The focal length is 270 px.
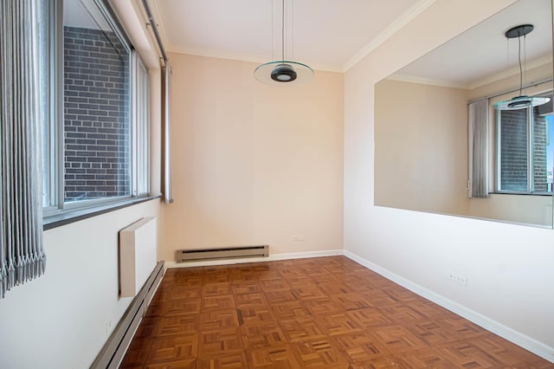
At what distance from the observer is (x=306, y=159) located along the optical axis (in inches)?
168

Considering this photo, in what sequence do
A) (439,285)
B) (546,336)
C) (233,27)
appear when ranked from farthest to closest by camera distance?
(233,27) > (439,285) > (546,336)

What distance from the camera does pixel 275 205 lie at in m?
4.15

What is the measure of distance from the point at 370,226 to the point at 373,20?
2.59m

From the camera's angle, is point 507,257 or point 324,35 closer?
point 507,257

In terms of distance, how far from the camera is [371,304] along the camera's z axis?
2.66m

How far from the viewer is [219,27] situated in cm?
329

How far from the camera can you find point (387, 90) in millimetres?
3566

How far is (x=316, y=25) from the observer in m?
3.24

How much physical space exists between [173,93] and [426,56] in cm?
320

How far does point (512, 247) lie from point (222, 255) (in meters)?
3.22

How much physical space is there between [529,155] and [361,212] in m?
2.05

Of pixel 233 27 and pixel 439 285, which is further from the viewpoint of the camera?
pixel 233 27

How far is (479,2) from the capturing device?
2307mm

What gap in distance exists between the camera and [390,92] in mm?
3547

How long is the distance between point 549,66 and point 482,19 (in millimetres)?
698

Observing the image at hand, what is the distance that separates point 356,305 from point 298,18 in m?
3.17

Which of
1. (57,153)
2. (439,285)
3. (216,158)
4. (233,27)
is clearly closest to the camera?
(57,153)

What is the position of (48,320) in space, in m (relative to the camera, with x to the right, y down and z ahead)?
(-0.93, 0.55, 1.09)

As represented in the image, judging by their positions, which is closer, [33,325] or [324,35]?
[33,325]

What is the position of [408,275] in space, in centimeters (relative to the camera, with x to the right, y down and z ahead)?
(151, 104, 309)

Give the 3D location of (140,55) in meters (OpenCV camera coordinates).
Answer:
(-1.55, -1.46, 3.05)

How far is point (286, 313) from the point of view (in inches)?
96.7
